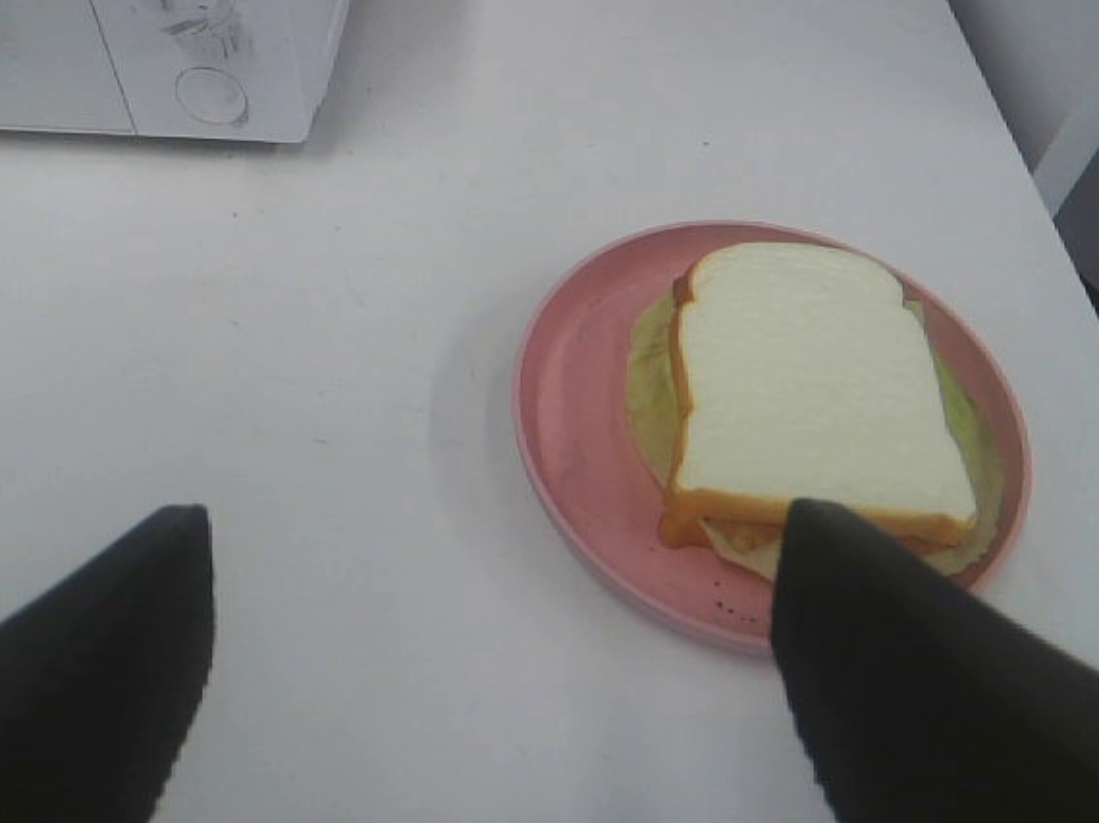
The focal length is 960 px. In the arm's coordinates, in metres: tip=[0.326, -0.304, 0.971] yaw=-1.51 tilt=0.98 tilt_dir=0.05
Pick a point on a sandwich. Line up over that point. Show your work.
Sandwich: at (814, 390)
Where the gripper would land: below the picture
Offset right in the picture ~ 0.134 m
Offset up in the picture ~ 0.152 m
Picture right, in the arm's axes = (cos(yaw), sin(yaw)) = (cos(-1.51), sin(-1.51)) = (0.061, -0.998)
Picture up, in the arm's axes = (-sin(yaw), cos(yaw)) = (0.998, 0.061)
Move = offset right * picture right + offset up * picture up = 0.134 * (0.061, -0.998) + 0.152 * (0.998, 0.061) = (0.160, -0.124) m
Goal = tip + move = (0.326, -0.304) + (0.160, -0.124) = (0.486, -0.428) m
Length of the move = sqrt(0.160**2 + (-0.124)**2) = 0.202 m
Lined up before moving (within 0.02 m)? 0.202 >= 0.02, so no
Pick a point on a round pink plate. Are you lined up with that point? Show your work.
Round pink plate: at (563, 428)
Where the gripper would land: below the picture
Offset right in the picture ~ 0.041 m
Offset up in the picture ~ 0.161 m
Picture right, in the arm's axes = (cos(yaw), sin(yaw)) = (cos(-1.51), sin(-1.51)) = (0.061, -0.998)
Picture up, in the arm's axes = (-sin(yaw), cos(yaw)) = (0.998, 0.061)
Move = offset right * picture right + offset up * picture up = 0.041 * (0.061, -0.998) + 0.161 * (0.998, 0.061) = (0.163, -0.031) m
Goal = tip + move = (0.326, -0.304) + (0.163, -0.031) = (0.489, -0.335) m
Length of the move = sqrt(0.163**2 + (-0.031)**2) = 0.166 m
Lined up (within 0.02 m)? 0.166 >= 0.02, so no
